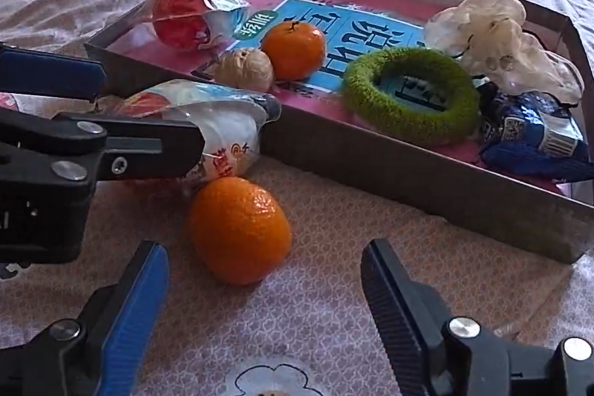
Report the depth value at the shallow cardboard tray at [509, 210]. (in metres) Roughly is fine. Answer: 0.15 m
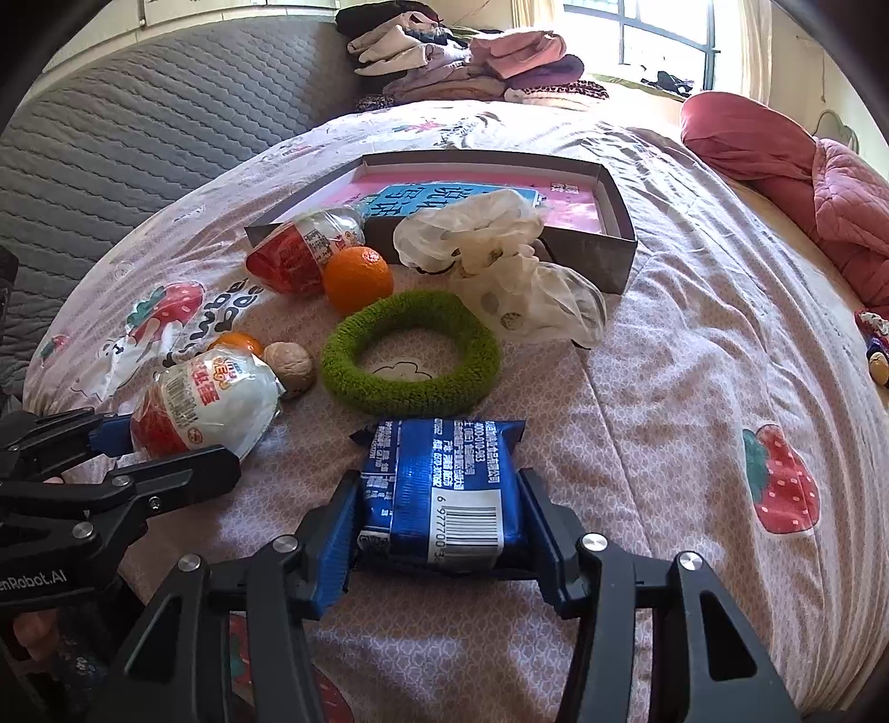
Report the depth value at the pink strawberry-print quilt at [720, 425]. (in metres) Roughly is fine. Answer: 0.12 m
